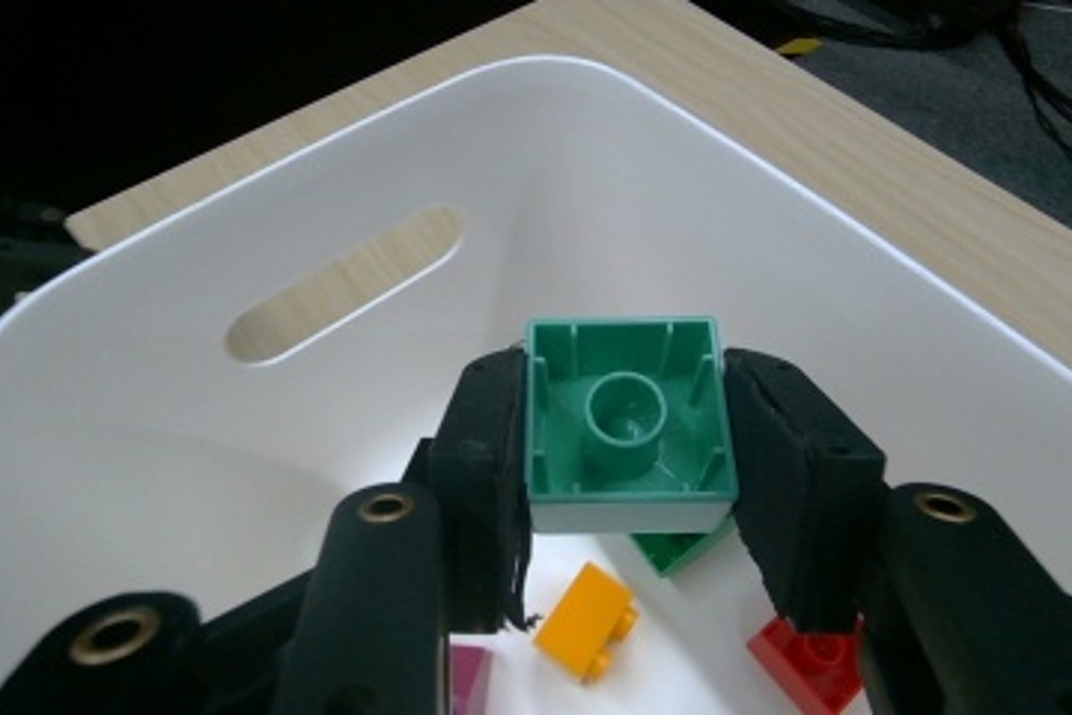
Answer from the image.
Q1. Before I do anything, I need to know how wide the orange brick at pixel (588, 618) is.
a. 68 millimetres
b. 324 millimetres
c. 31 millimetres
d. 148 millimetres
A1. c

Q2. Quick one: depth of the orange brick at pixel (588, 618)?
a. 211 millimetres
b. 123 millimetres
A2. a

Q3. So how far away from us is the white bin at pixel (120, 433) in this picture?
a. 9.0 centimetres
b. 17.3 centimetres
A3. b

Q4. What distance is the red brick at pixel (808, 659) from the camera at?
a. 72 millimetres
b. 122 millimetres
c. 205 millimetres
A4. c

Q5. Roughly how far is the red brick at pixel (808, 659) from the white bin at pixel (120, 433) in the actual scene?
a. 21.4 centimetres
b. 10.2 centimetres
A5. a

